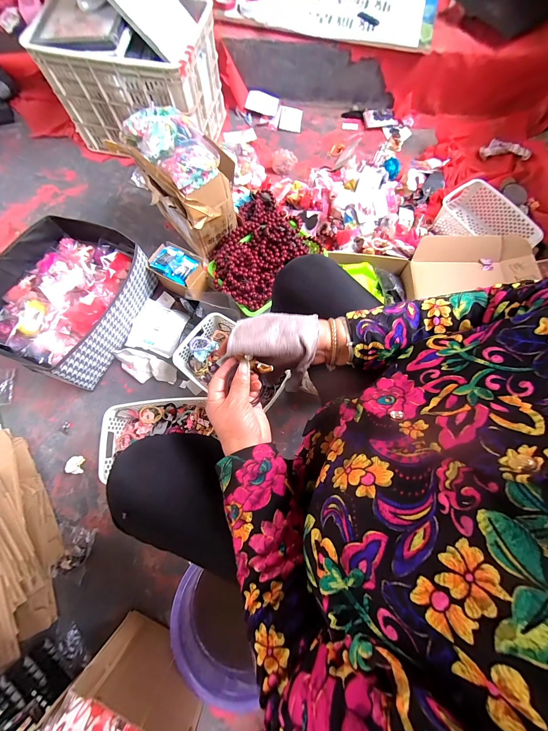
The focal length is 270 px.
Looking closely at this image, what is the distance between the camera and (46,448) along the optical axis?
76.2cm

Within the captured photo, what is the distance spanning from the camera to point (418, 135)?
1.119m

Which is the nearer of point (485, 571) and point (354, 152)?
point (485, 571)

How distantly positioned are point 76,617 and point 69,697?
0.228 m

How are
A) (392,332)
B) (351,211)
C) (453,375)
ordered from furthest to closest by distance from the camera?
(351,211) → (392,332) → (453,375)

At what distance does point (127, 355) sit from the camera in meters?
0.807

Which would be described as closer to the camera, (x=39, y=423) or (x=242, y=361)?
(x=242, y=361)

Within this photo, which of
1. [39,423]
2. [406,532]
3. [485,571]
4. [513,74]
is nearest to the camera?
[485,571]

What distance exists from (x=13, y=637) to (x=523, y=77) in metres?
2.284

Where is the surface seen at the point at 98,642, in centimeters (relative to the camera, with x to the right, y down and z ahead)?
(-41.4, 65.2, 64.3)

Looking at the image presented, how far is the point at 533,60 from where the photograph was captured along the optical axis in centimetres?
100.8

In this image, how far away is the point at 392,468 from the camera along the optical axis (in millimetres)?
206

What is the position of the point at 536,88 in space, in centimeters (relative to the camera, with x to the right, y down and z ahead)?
(100.4, -105.8, 104.1)

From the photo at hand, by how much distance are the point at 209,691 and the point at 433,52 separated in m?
1.991

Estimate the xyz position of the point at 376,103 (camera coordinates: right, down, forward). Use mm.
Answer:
(424, -1086, 1132)

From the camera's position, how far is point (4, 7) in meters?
1.024

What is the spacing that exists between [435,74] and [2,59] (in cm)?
173.1

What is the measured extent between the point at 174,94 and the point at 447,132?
42.42 inches

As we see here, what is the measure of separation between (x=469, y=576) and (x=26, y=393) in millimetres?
1081

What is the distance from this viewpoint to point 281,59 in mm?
1079

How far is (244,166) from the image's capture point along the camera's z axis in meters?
1.034

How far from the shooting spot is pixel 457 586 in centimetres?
14.1

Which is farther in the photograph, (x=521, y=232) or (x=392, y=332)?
(x=521, y=232)
